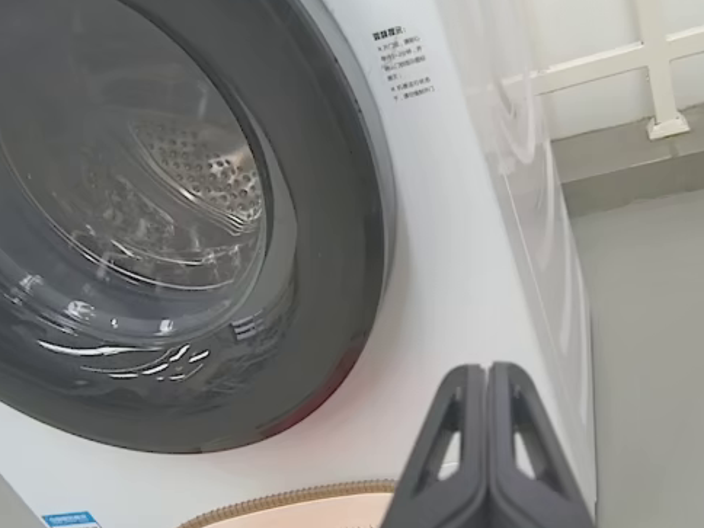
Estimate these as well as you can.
Q: distance from camera to the point at column 642, row 186? Reply in plain English.
A: Relative to the camera, the point at column 642, row 186 sits at a depth of 130.3cm.
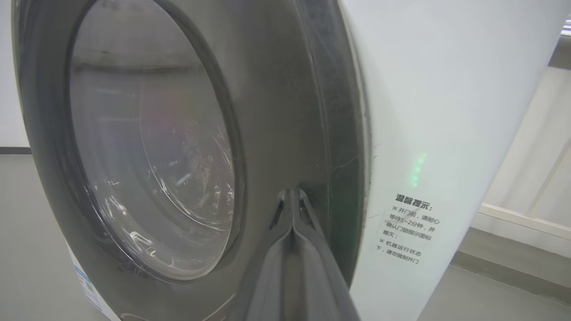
Q: distance from camera to the point at column 419, row 43? Reply in plain English.
A: Relative to the camera, the point at column 419, row 43 sits at a depth of 14.1cm.
